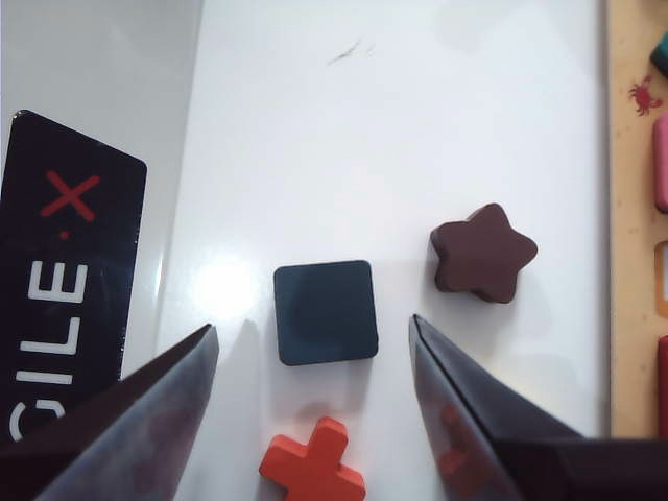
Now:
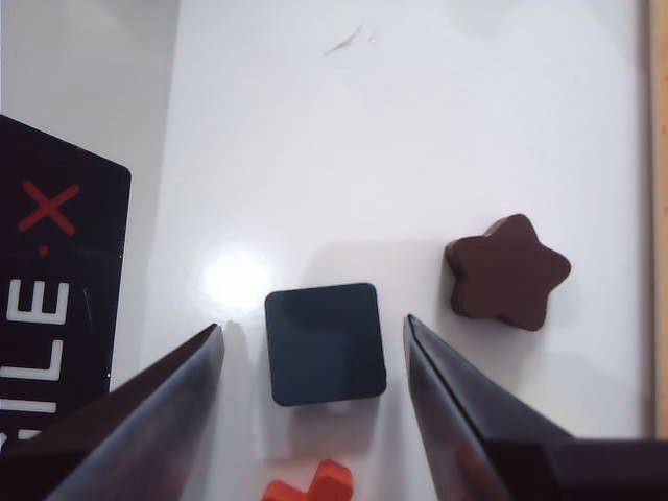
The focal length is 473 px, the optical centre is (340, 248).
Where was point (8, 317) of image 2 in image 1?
[30, 295]
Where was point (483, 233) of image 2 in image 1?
[464, 219]
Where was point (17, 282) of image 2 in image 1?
[38, 263]
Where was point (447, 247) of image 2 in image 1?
[432, 231]
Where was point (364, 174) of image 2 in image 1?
[361, 168]
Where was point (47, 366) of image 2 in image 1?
[64, 341]
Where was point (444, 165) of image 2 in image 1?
[430, 161]
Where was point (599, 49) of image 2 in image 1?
[564, 65]
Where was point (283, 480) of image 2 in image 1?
[285, 434]
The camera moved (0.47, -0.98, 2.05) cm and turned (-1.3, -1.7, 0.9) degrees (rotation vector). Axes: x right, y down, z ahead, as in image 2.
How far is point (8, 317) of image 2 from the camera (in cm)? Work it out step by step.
In image 1: (30, 295)
Lens distortion: small
Corrected for the turn = (30, 295) rotated by (1.3, 1.7, -0.9) degrees = (51, 288)
Shift in x = 51 - 8 = 43 px
Pixels from centre = 51 - 340 = -289 px
Depth = (focal length × move right - pixels from centre × move ahead) / shift = (473 × 0.47 - (-289) × 2.05) / 43 = (222.31 - (-592.45)) / 43 = 814.76 / 43 = 18.9 cm
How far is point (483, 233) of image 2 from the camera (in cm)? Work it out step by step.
In image 1: (464, 219)
Lens distortion: small
Corrected for the turn = (464, 219) rotated by (1.3, 1.7, -0.9) degrees = (479, 206)
Shift in y = 206 - 233 = -27 px
Pixels from centre = 206 - 248 = -42 px
Depth = (focal length × move down - pixels from centre × move ahead) / shift = (473 × (-0.98) - (-42) × 2.05) / (-27) = (-463.54 - (-86.1)) / (-27) = -377.44 / (-27) = 14.0 cm
